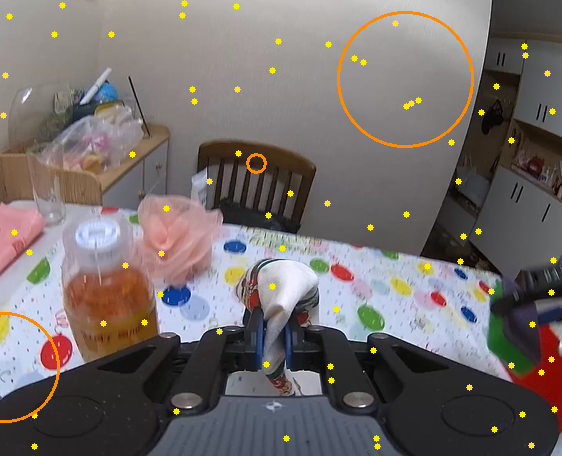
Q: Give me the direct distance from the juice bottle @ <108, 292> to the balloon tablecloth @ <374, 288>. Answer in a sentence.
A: They're about 42.4 centimeters apart.
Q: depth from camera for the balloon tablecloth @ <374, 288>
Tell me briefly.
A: Close to 47.6 centimeters.
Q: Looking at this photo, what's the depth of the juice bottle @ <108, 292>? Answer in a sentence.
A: I'd estimate 14.8 centimeters.
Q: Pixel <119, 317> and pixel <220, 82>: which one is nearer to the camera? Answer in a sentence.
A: Pixel <119, 317> is the nearer one.
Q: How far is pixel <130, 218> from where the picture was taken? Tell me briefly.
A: Looks like 51.0 centimeters.
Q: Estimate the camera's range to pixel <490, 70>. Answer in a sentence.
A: Its depth is about 211.1 centimeters.
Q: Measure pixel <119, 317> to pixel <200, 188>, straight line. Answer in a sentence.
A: I get 31.3 centimeters.
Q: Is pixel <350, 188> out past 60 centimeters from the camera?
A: Yes.
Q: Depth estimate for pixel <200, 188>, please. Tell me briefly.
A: About 44.1 centimeters.
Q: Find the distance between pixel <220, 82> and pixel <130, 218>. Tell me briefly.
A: Around 72.6 centimeters.
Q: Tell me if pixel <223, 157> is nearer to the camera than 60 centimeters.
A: No.
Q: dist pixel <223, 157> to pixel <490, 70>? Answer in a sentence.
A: It's about 291.4 centimeters.
